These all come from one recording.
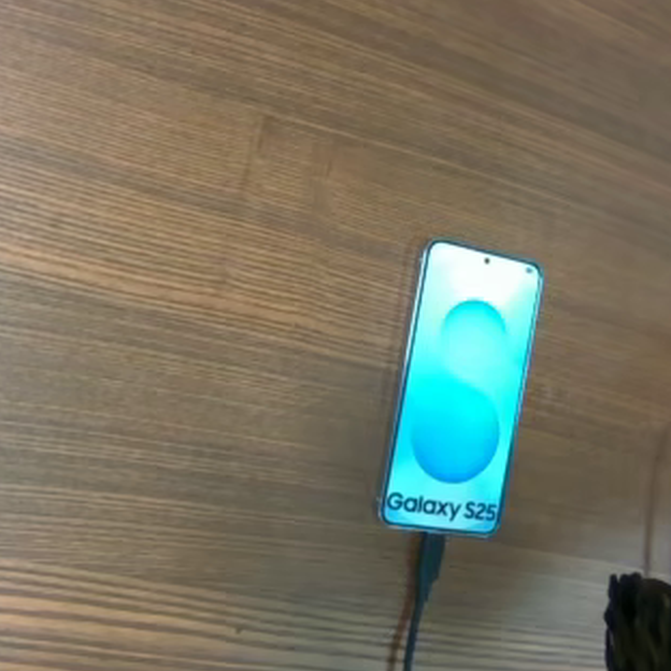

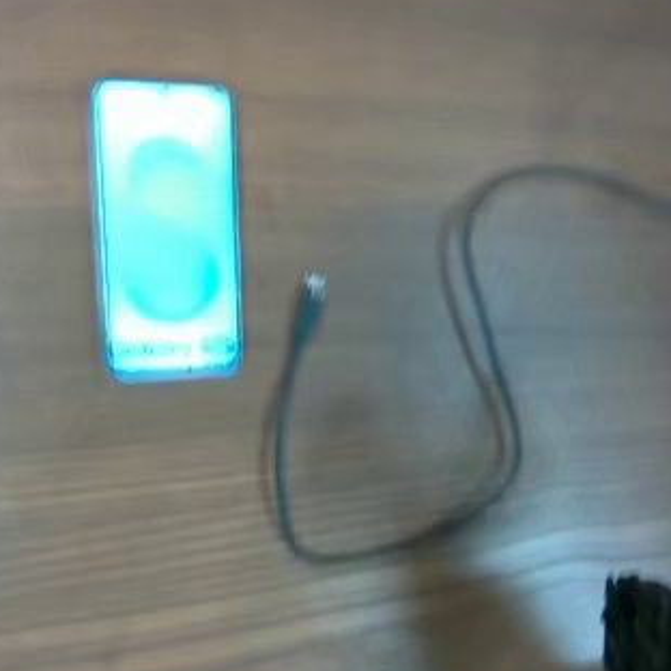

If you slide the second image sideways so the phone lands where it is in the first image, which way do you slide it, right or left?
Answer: right
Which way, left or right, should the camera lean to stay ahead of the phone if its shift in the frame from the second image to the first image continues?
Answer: right
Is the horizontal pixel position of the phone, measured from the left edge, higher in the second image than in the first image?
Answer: no
